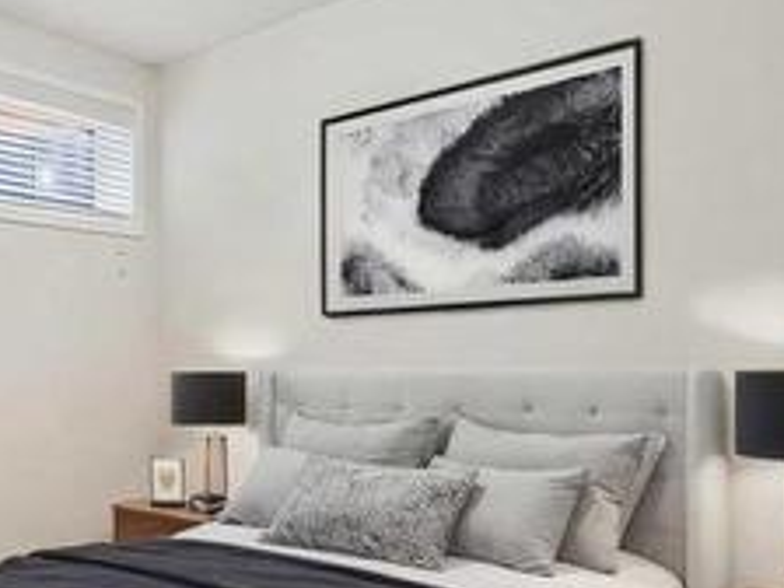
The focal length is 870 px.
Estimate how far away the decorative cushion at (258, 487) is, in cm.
302.0
